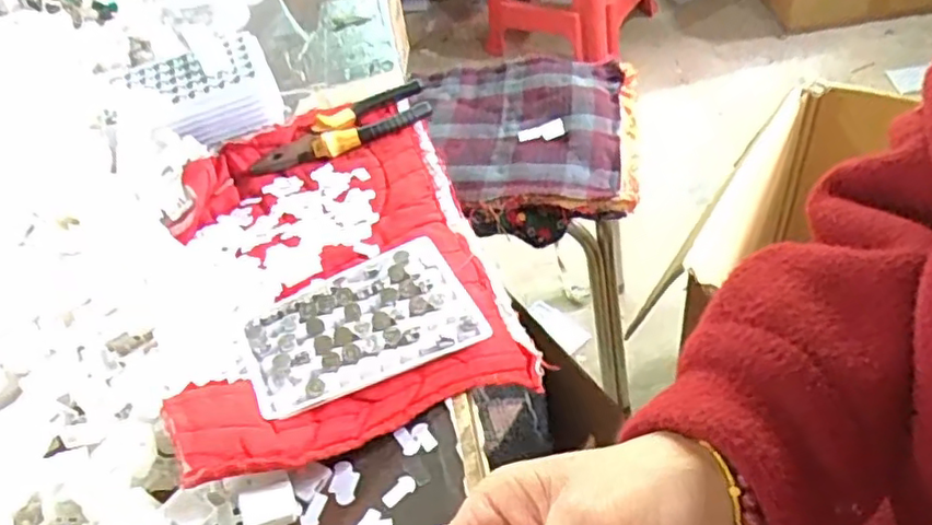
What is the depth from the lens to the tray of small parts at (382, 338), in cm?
41.2
